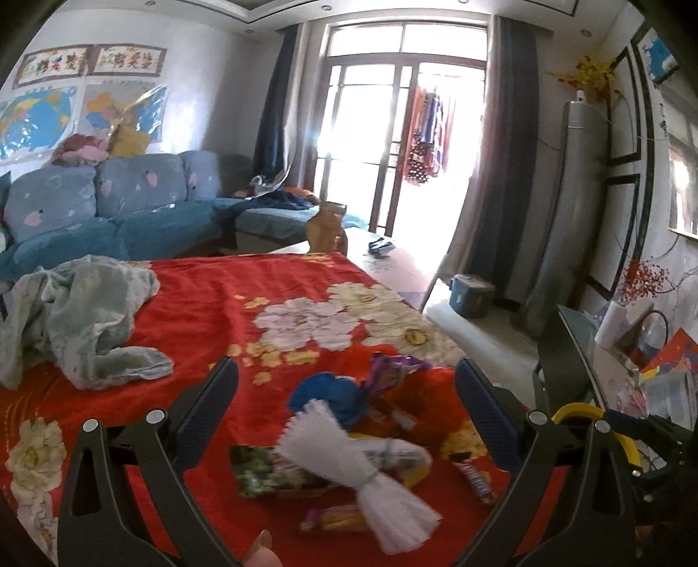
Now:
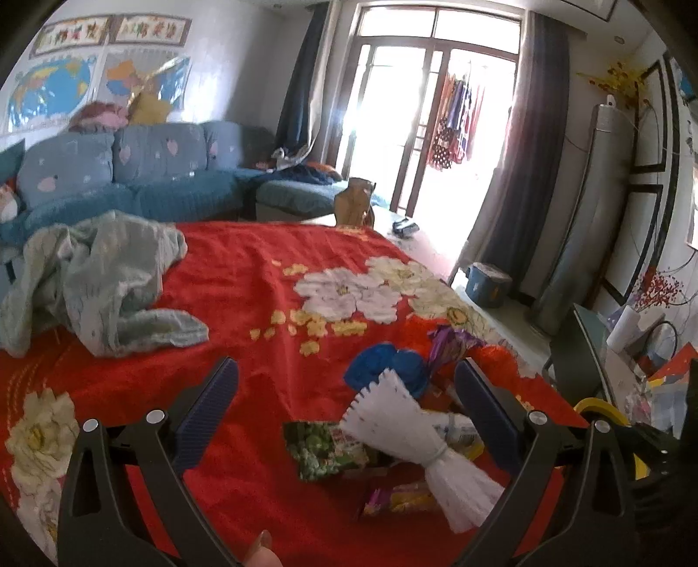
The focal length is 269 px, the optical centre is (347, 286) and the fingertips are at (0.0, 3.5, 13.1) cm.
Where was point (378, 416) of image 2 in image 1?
[309, 443]
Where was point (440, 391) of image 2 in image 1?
[383, 415]
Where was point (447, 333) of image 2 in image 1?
[381, 361]
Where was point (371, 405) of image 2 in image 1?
[302, 433]
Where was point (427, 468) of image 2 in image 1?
[358, 491]
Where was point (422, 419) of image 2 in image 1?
[350, 446]
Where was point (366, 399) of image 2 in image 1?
[297, 427]
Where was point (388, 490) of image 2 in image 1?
[321, 510]
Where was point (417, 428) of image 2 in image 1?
[345, 454]
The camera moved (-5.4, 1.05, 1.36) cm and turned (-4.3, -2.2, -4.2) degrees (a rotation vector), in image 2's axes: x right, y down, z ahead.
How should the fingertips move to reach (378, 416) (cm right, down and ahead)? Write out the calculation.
In image 1: (309, 443)
Lens distortion: too large to triangulate
Depth by eye ≈ 17.4 cm
Right of the camera ≈ 2.2 cm
Down from the camera ≈ 9.3 cm
From the fingertips = (right, down, depth) - fingertips = (2.2, 9.3, 17.4) - (0.0, 3.5, 13.1) = (2.2, 5.8, 4.3) cm
Between the fingers? no
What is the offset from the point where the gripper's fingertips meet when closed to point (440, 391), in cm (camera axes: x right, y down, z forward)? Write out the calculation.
In image 1: (383, 415)
Lens distortion: too large to triangulate
Depth by eye ≈ 23.9 cm
Right of the camera ≈ 9.2 cm
Down from the camera ≈ 10.3 cm
From the fingertips = (right, down, depth) - fingertips = (9.2, 10.3, 23.9) - (0.0, 3.5, 13.1) = (9.2, 6.8, 10.8) cm
Between the fingers? no
